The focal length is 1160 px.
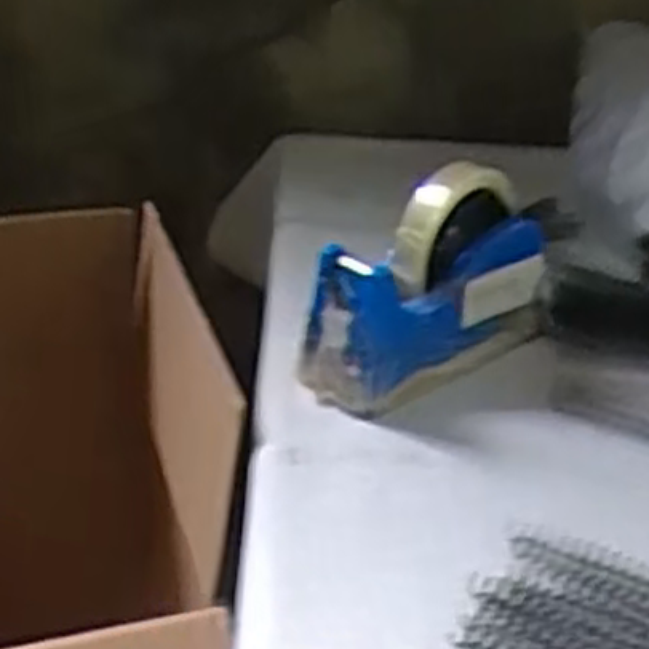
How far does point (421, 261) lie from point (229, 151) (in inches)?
19.79

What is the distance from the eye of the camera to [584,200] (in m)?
0.848

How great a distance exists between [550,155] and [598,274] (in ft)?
0.727

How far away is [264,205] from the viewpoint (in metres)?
1.144

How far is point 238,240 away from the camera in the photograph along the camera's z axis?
1.189 meters

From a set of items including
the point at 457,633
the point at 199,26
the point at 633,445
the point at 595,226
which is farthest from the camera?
the point at 199,26

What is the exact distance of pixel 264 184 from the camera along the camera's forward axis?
1.133 m

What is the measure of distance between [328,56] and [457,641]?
72.0 centimetres

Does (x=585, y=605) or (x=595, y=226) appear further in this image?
(x=595, y=226)

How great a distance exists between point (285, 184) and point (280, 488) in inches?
22.41

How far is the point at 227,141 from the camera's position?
1.146m

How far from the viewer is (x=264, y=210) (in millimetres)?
1150

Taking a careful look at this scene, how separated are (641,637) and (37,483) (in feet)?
1.319

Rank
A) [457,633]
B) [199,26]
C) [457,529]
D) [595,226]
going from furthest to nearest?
[199,26]
[595,226]
[457,529]
[457,633]

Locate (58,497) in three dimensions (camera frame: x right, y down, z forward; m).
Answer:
(-0.171, 0.111, 0.748)

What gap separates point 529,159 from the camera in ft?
3.374

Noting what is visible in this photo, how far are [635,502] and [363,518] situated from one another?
146 mm

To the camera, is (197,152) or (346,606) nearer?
(346,606)

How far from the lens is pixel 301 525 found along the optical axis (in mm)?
585

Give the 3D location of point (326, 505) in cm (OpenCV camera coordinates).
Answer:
(0.1, 9.2, 59.5)

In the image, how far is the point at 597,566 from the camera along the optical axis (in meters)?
0.558

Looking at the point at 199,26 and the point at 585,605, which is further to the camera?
the point at 199,26

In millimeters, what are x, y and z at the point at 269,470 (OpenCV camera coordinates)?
(-29, 77, 614)
